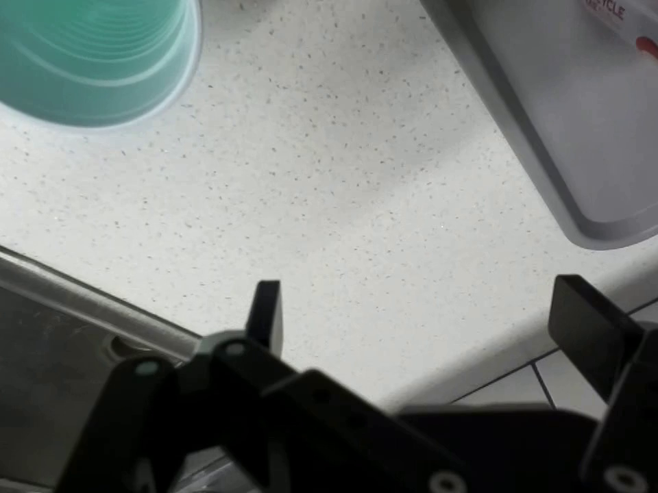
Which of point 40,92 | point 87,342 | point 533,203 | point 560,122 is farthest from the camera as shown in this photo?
point 87,342

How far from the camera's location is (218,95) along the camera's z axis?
0.31 meters

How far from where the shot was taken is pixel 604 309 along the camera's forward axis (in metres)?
0.13

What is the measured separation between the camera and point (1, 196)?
1.136ft

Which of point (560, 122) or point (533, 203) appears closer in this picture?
point (560, 122)

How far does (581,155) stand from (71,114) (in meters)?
0.35

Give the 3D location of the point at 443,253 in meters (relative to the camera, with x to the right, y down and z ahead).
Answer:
(0.101, 0.006, 0.443)

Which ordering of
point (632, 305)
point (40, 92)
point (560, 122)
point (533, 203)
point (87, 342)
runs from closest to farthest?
point (40, 92) → point (560, 122) → point (533, 203) → point (632, 305) → point (87, 342)

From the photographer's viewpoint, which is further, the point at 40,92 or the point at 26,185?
the point at 26,185

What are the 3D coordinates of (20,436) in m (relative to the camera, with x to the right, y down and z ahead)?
(-0.453, 0.280, 0.734)

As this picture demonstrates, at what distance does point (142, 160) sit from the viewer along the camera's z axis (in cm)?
34.1

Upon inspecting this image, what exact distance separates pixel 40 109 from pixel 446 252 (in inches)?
13.22

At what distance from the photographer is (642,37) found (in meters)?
0.24

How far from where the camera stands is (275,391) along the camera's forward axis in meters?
0.09

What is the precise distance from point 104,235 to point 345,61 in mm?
224

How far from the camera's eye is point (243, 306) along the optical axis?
46.0 centimetres

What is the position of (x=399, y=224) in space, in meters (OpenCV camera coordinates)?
(0.058, -0.018, 0.411)

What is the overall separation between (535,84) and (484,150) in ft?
0.18

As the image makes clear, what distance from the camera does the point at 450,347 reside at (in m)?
0.55

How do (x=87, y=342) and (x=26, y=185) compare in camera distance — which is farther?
(x=87, y=342)

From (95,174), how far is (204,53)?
11.9 centimetres

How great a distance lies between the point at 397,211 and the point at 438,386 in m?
0.29

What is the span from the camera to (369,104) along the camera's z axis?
0.33 metres
